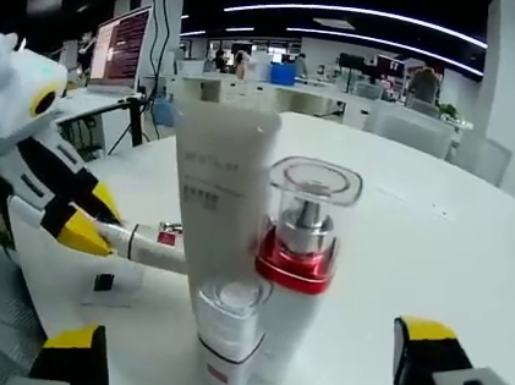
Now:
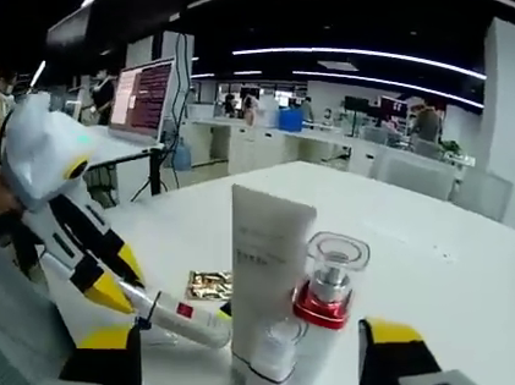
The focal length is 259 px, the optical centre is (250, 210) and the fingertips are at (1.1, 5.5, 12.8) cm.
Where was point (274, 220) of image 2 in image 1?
[227, 140]
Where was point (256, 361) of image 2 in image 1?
[208, 333]
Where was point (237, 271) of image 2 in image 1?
[185, 212]
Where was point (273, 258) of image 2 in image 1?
[226, 192]
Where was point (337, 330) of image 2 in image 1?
[316, 295]
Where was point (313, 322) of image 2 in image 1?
[283, 283]
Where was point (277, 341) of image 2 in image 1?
[229, 309]
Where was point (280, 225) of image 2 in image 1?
[236, 147]
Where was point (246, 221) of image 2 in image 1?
[193, 144]
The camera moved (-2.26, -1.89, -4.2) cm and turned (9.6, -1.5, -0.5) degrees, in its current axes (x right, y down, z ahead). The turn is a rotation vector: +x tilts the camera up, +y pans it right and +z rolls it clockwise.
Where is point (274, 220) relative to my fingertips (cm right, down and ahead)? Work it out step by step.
Same point in image 1: (227, 140)
Lens distortion: small
With the camera's turn undone = (227, 140) rotated by (-9.6, 1.5, 0.5) degrees = (235, 185)
Shift in x = 235 - 274 = -39 px
Pixels from centre = 235 - 250 = -15 px
Depth = (focal length * move right - pixels from centre * move ahead) / shift = (259 * (-2.26) - (-15) * (-4.2)) / (-39) = (-585.34 - 63) / (-39) = -648.34 / (-39) = 16.6 cm
Right of the camera = (x - centre x) * depth / focal length = (274 - 250) * 16.6 / 259 = 1.5 cm
Down from the camera = (y - centre y) * depth / focal length = (220 - 210) * 16.6 / 259 = 0.6 cm
From the fingertips = (right, down, depth) - fingertips = (1.5, 0.6, 16.6) - (1.1, 5.5, 12.8) = (0.4, -4.9, 3.8) cm
Would closing now pinch that exact spot? no
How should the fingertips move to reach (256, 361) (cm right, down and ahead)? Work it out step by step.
Same point in image 1: (208, 333)
Lens distortion: too large to triangulate
Estimated depth ≈ 14.7 cm
Right of the camera ≈ 0.4 cm
Down from the camera ≈ 9.7 cm
From the fingertips = (right, down, depth) - fingertips = (0.4, 9.7, 14.7) - (1.1, 5.5, 12.8) = (-0.7, 4.2, 1.9) cm
Would closing now pinch that exact spot? no
